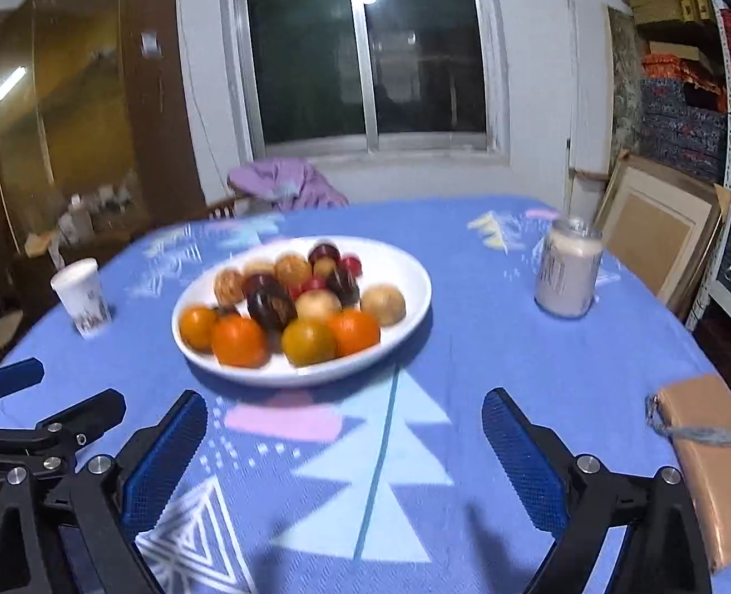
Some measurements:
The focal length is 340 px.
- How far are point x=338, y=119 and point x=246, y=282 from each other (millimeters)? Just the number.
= 1314
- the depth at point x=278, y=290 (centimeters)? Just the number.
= 31.7
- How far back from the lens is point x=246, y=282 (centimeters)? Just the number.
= 34.5
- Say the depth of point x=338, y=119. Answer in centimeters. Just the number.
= 139.8
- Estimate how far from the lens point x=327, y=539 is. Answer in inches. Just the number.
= 6.2
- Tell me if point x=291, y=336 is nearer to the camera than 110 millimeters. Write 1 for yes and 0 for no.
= 0
